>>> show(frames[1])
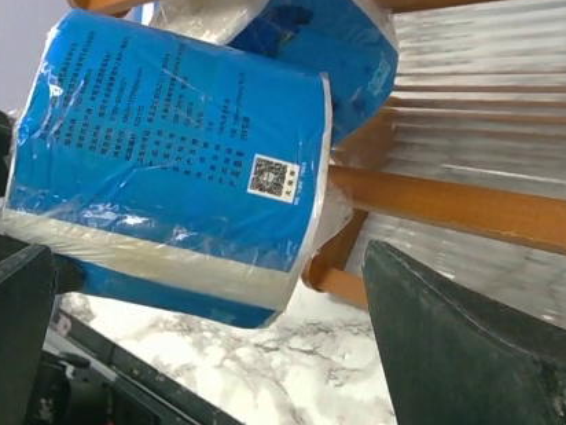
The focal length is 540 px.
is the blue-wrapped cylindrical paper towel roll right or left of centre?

Left.

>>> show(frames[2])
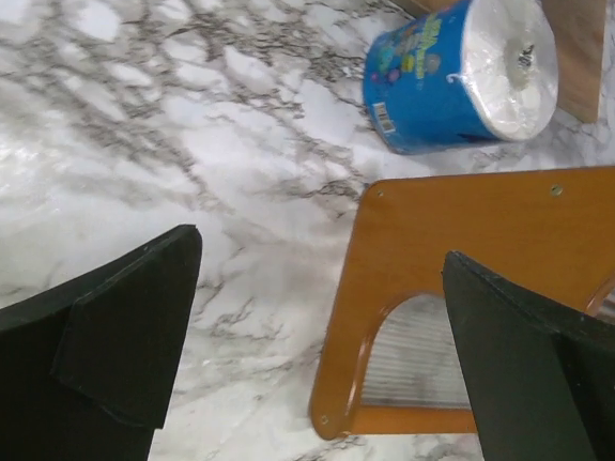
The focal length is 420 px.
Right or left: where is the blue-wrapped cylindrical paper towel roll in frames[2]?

Right.

